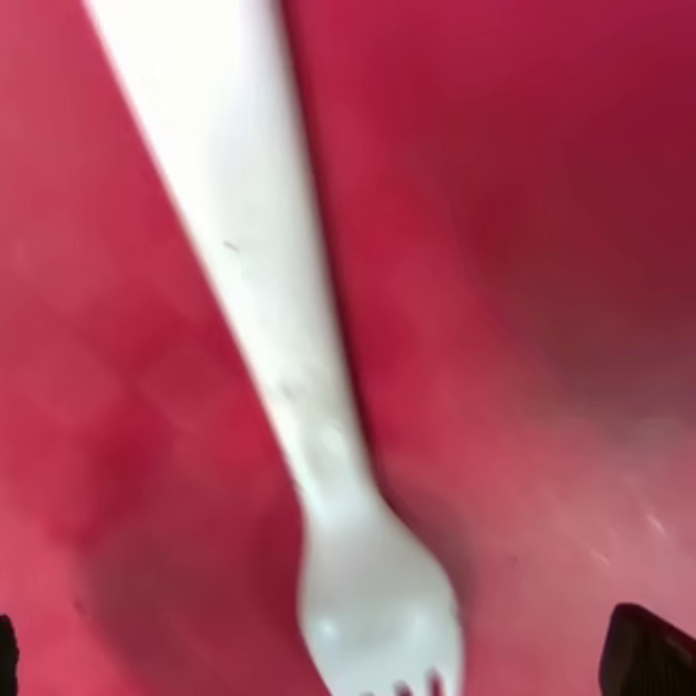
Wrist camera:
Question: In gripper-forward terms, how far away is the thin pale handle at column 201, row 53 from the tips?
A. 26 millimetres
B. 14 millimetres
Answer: A

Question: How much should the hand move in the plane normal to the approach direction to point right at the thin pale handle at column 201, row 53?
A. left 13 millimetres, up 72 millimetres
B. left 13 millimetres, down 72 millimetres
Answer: A

